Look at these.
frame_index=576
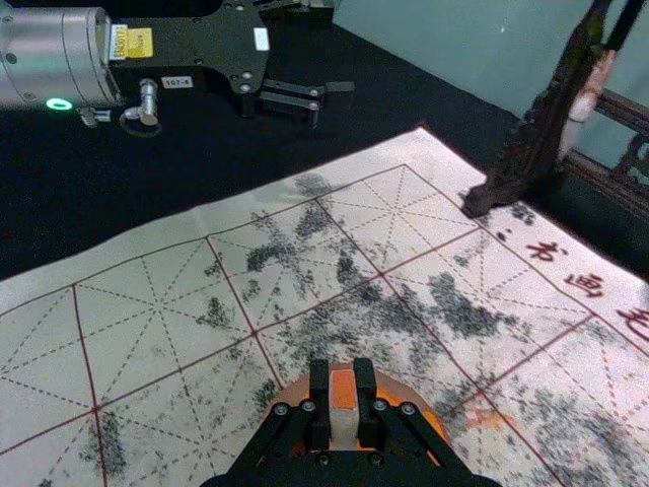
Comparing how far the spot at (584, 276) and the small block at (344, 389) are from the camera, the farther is the spot at (584, 276).
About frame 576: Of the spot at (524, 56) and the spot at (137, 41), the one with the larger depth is the spot at (524, 56).
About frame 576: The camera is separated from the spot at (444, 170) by 370 millimeters.
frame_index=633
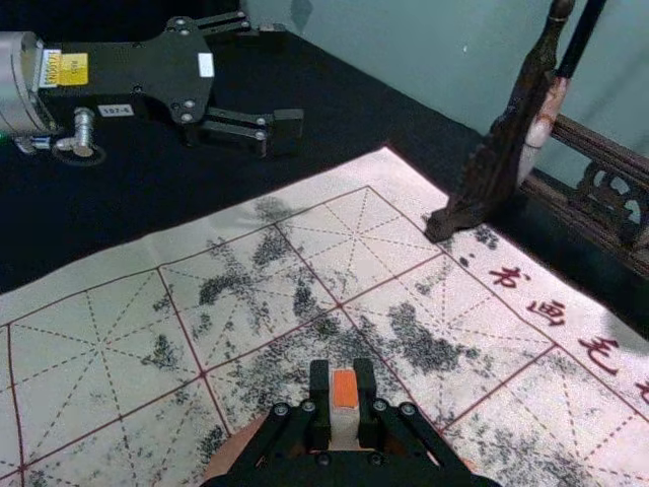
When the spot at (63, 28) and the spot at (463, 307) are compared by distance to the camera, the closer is the spot at (463, 307).
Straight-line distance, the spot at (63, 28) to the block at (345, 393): 804 millimeters.
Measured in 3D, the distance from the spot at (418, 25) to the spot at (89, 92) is 368 millimeters.
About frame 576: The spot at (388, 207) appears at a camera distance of 337 millimeters.
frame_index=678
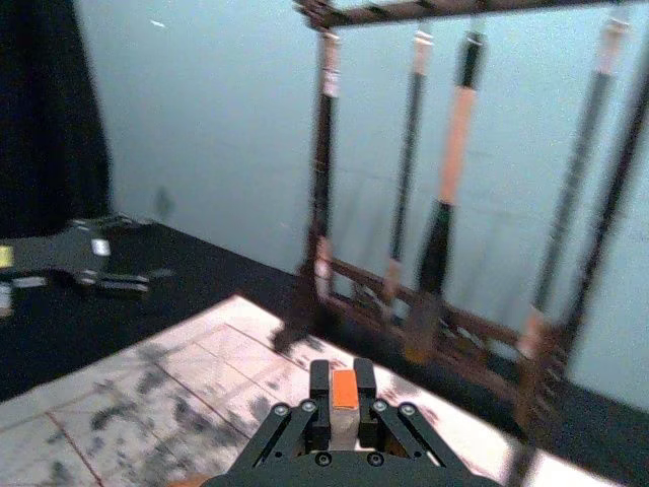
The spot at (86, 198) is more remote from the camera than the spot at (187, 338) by 407 millimeters.
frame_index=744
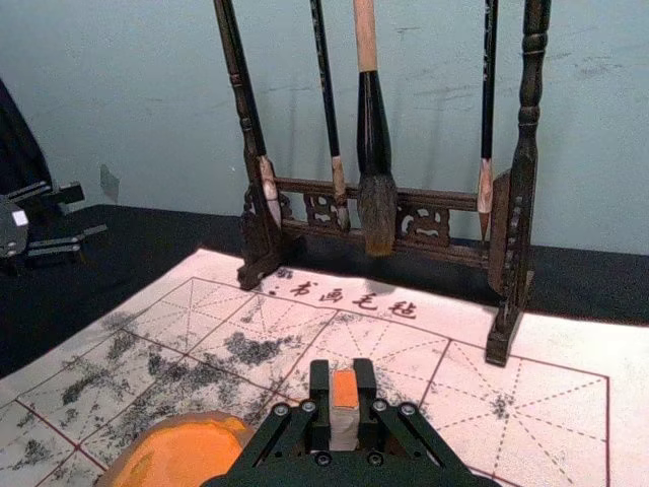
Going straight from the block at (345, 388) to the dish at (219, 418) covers 151 millimeters.
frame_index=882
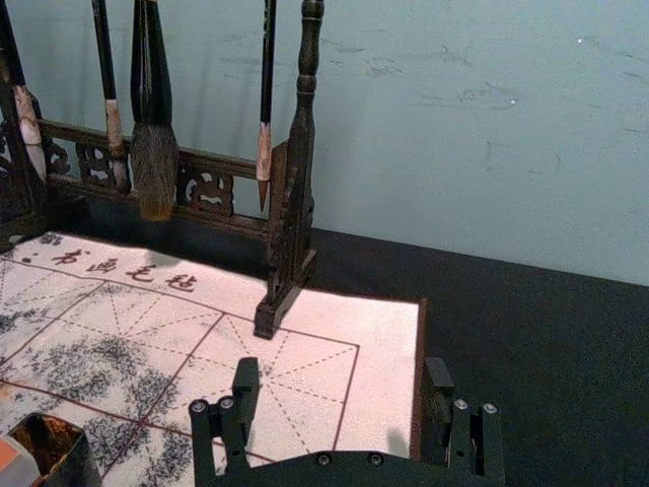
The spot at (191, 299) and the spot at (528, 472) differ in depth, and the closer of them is the spot at (528, 472).
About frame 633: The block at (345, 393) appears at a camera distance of 148 millimeters.
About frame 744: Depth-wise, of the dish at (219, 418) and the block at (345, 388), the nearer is the block.
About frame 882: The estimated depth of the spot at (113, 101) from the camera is 279 millimeters.
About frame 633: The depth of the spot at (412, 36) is 461 millimeters.
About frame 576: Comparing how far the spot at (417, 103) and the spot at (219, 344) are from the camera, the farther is the spot at (417, 103).
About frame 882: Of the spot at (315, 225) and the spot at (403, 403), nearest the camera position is the spot at (403, 403).
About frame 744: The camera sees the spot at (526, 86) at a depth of 233 millimeters.
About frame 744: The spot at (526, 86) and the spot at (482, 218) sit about 88 millimeters from each other.
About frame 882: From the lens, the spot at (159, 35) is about 245 millimeters away.
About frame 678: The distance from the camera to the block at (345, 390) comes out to 138 millimeters.
